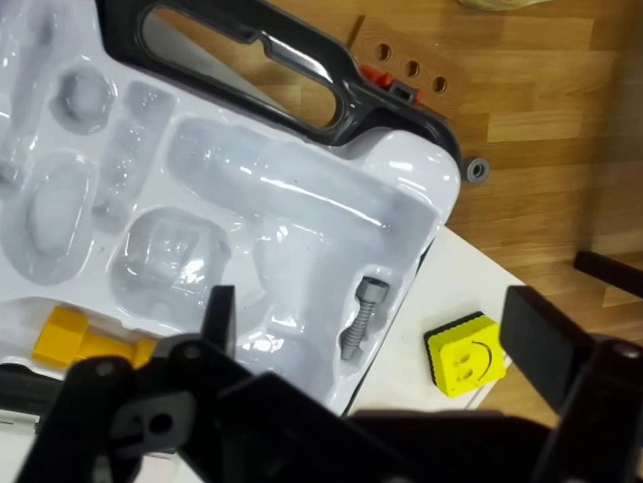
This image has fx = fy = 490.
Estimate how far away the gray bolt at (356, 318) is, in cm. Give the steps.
Physical span ~ 4.9 cm
Endpoints: (341, 348), (378, 280)
Span in the image = sqrt((378 - 341)**2 + (348 - 280)**2) = 77 px
Depth = focal length * physical span / span in the image = 490 * 4.9 / 77 = 31.2 cm
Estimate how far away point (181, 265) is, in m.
0.290
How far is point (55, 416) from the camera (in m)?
0.093
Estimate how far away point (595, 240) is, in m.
0.552
